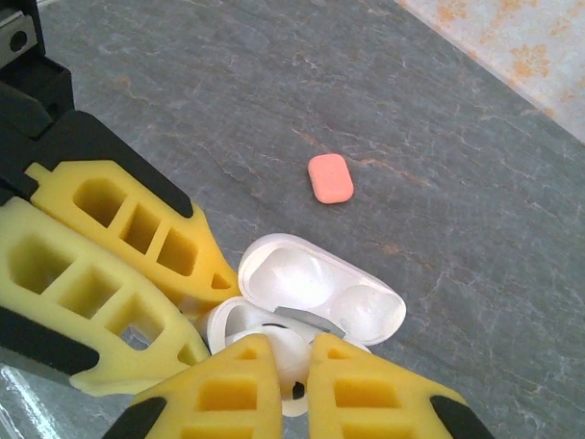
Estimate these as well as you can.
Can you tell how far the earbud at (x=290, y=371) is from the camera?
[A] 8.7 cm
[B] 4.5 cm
A
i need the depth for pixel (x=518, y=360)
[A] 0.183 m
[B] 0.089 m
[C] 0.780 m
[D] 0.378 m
D
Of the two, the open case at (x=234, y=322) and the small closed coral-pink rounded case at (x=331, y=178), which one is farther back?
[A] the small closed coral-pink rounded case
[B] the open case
A
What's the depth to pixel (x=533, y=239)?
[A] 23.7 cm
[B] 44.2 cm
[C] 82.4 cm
B
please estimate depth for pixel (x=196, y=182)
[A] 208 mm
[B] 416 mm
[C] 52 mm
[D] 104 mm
B
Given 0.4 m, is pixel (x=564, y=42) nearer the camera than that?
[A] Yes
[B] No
B
